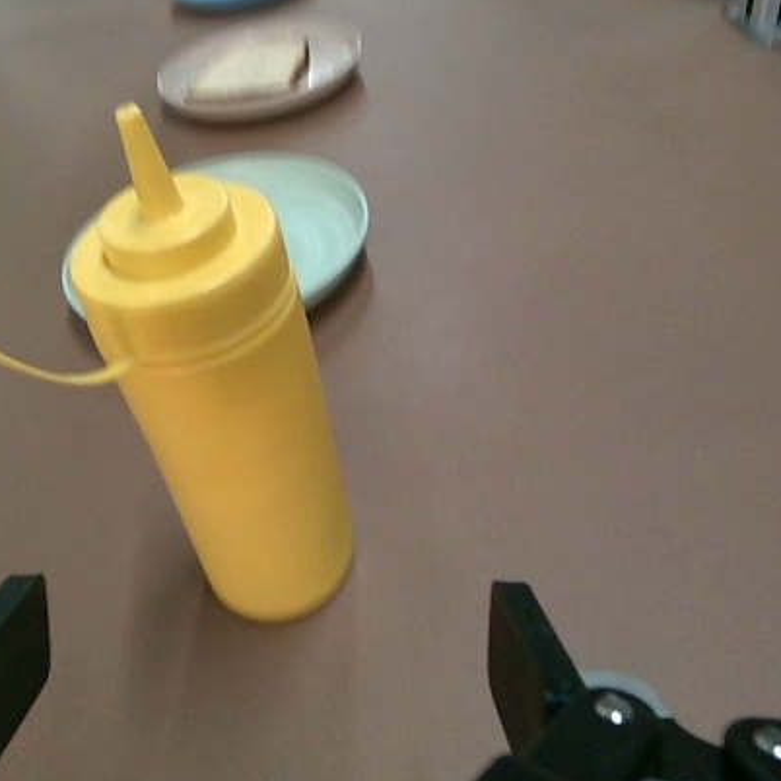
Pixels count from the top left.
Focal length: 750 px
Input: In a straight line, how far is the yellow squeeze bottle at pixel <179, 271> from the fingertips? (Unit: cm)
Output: 8.4 centimeters
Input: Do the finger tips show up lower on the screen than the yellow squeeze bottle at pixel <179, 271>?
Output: yes
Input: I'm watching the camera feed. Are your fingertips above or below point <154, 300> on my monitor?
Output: below
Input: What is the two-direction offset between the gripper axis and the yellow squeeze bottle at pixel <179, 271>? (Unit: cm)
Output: left 2.7 centimeters and up 6.9 centimeters
